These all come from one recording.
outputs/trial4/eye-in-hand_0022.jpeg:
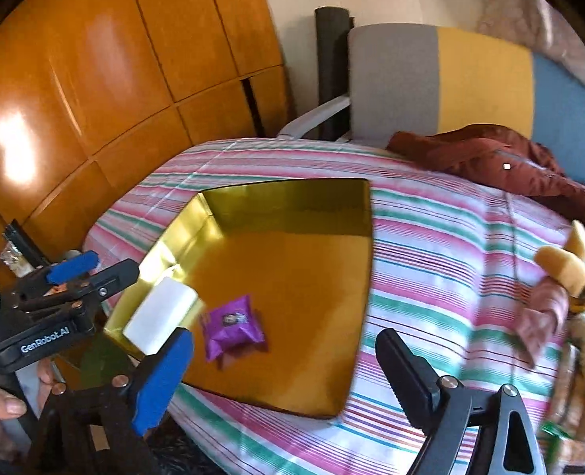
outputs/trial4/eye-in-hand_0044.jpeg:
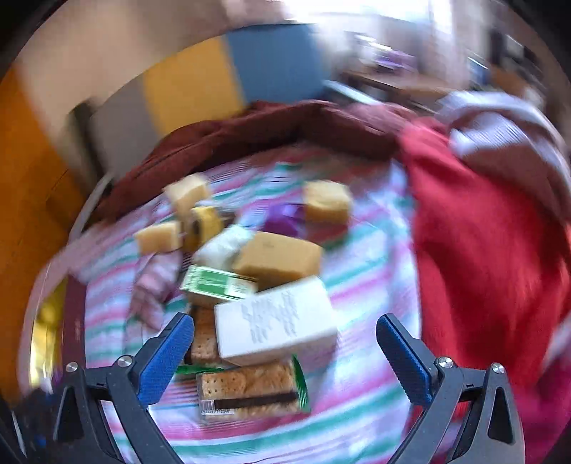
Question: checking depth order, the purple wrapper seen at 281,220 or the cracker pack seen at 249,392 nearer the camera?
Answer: the cracker pack

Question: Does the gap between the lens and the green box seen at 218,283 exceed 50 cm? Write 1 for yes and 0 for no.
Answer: 0

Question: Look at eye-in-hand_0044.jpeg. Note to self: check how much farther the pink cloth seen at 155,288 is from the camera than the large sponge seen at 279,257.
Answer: around 3 cm

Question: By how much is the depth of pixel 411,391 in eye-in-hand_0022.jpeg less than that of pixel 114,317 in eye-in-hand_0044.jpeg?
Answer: 19 cm

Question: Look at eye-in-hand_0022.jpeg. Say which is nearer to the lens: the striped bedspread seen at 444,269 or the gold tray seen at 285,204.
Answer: the striped bedspread

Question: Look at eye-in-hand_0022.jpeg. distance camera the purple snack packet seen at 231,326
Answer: around 21 cm

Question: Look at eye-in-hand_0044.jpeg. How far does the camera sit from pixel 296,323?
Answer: around 16 cm

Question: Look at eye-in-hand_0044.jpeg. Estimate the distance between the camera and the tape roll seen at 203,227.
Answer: around 26 cm

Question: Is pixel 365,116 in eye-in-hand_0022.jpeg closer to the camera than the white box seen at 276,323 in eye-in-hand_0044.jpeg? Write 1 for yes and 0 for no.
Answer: 0

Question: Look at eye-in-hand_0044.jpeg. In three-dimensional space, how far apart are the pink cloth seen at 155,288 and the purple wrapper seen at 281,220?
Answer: around 18 cm

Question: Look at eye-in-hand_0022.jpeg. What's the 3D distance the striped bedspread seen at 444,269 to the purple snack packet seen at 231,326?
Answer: around 23 cm

